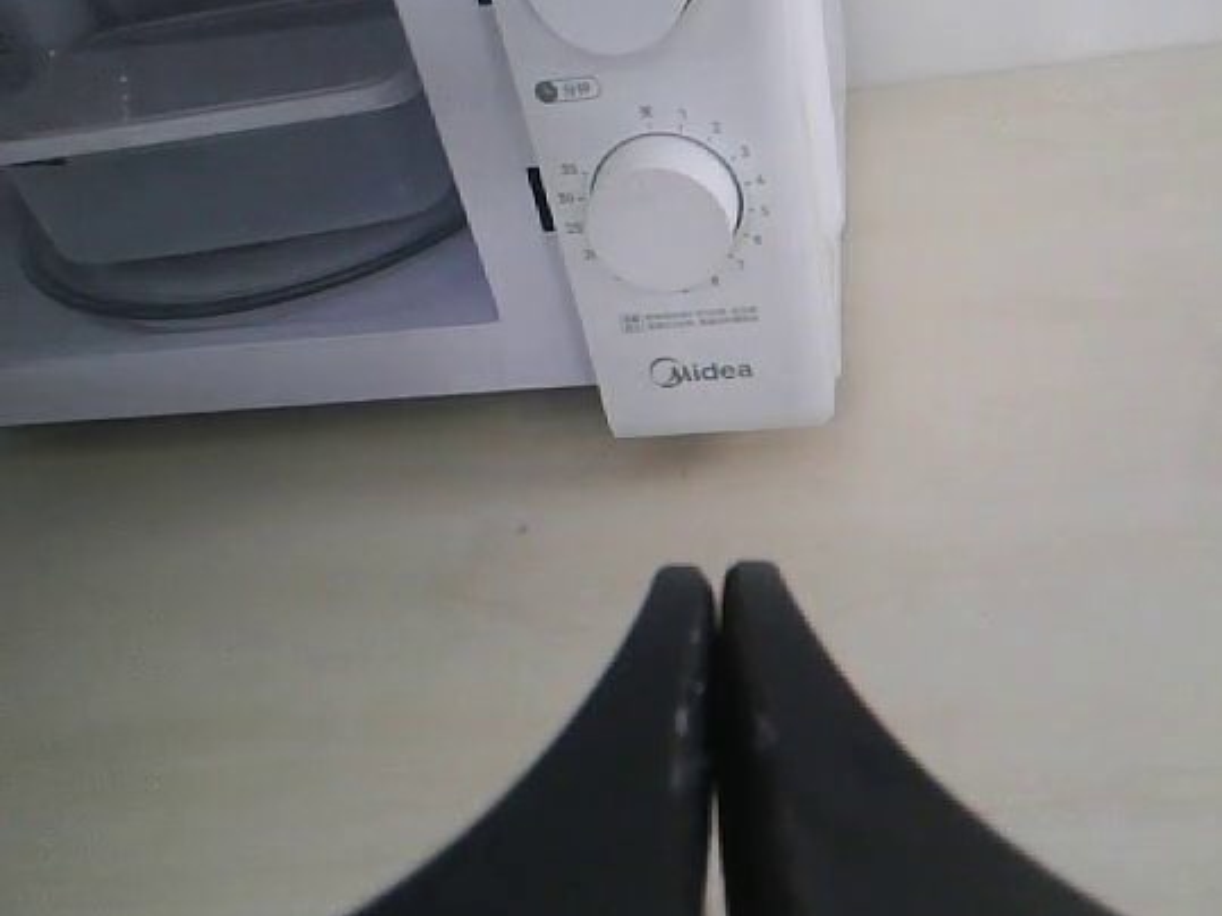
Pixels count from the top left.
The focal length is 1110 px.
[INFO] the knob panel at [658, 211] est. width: 1.7 in
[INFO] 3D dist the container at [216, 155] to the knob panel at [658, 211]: 9.7 in
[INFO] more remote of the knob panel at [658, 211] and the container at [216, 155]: The container
